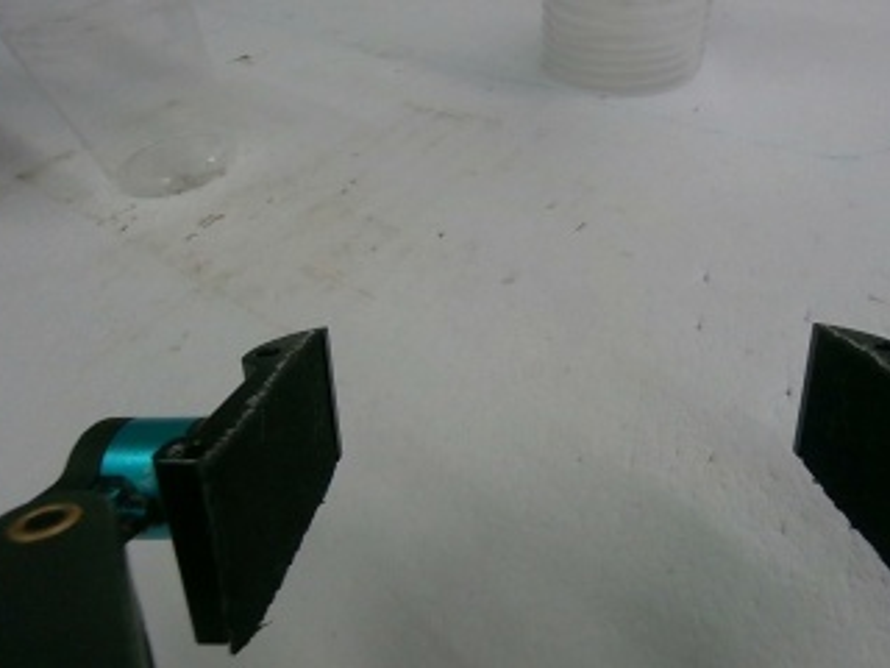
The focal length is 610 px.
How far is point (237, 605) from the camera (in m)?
0.07
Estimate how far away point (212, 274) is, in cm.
18.8
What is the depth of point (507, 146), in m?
0.23
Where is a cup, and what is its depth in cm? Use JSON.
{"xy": [624, 45], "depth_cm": 23.7}
